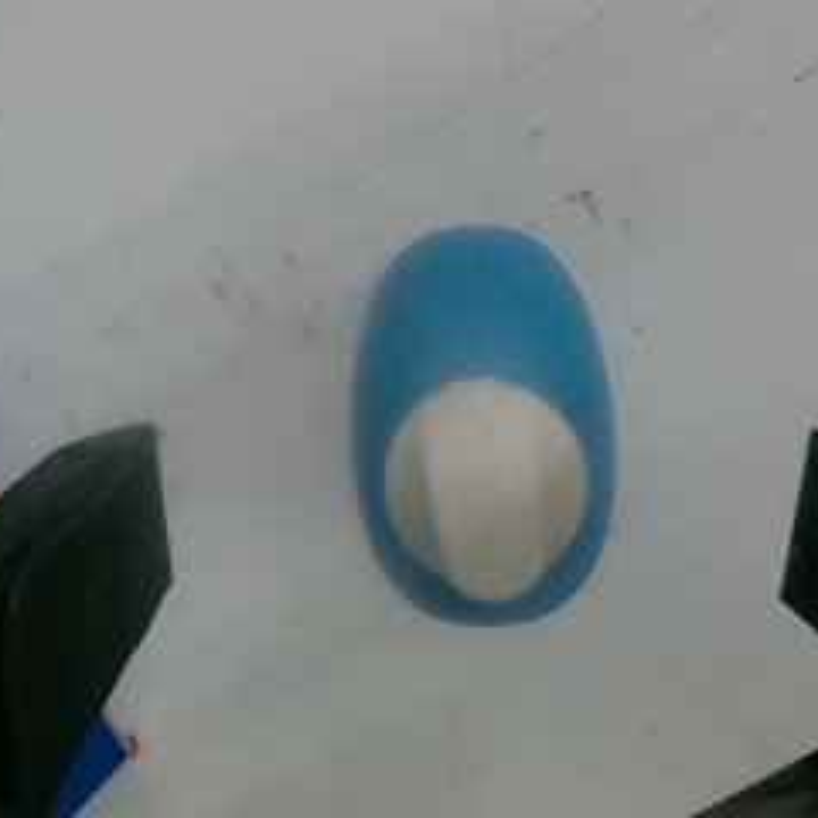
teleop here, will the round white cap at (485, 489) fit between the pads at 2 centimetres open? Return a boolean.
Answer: false
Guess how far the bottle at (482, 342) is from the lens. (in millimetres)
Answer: 135
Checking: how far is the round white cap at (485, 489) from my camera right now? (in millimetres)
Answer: 111
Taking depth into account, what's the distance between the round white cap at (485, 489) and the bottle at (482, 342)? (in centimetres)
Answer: 3.5
